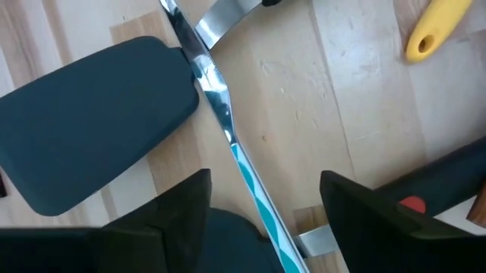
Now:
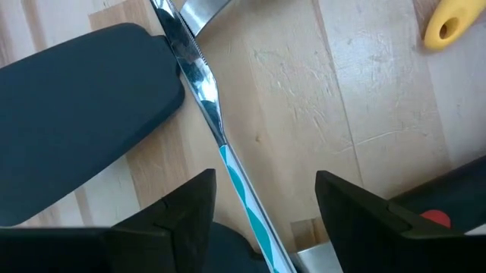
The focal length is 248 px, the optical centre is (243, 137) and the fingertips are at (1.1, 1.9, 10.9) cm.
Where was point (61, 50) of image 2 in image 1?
[85, 62]
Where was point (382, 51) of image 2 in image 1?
[371, 62]
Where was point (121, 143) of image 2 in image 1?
[138, 149]
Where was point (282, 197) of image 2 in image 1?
[286, 188]
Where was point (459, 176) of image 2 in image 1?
[434, 168]
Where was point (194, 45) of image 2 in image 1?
[209, 57]
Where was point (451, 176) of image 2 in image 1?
[428, 168]
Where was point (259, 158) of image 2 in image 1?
[265, 154]
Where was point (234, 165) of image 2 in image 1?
[244, 161]
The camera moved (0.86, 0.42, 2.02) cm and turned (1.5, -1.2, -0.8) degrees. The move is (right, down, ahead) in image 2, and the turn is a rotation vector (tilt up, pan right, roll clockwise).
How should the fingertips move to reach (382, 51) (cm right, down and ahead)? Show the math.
Match in image 1: (371, 62)
Lens distortion: small
With the camera's turn undone = (371, 62) rotated by (-1.5, 1.2, 0.8) degrees = (378, 70)
Shift in y = 70 − 51 = 19 px
Pixels from centre = 70 − 137 = -67 px
Depth = (focal length × move down − pixels from centre × move ahead) ÷ shift = (248 × 0.42 − (-67) × 2.02) ÷ 19 = (104.16 − (-135.34)) ÷ 19 = 239.5 ÷ 19 = 12.6 cm
Right of the camera = (x − centre x) × depth ÷ focal length = (382 − 243) × 12.6 ÷ 248 = 7.1 cm
Down from the camera = (y − centre y) × depth ÷ focal length = (51 − 137) × 12.6 ÷ 248 = -4.4 cm
From the fingertips = (right, down, depth) − fingertips = (7.1, -4.4, 12.6) − (1.1, 1.9, 10.9) = (6.0, -6.3, 1.7) cm
Would closing now pinch that exact spot? no
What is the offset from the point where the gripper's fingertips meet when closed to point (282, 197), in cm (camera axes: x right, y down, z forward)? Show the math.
Match in image 1: (286, 188)
Lens distortion: small
With the camera's turn undone = (286, 188) rotated by (-1.5, 1.2, 0.8) degrees = (291, 196)
Shift in x = 291 − 282 = 9 px, too small to triangulate
Depth ≈ 14.0 cm
Right of the camera = (x − centre x) × depth ÷ focal length = (282 − 243) × 14.0 ÷ 248 = 2.2 cm
Down from the camera = (y − centre y) × depth ÷ focal length = (197 − 137) × 14.0 ÷ 248 = 3.4 cm
From the fingertips = (right, down, depth) − fingertips = (2.2, 3.4, 14.0) − (1.1, 1.9, 10.9) = (1.1, 1.5, 3.1) cm
Would closing now pinch that exact spot? no
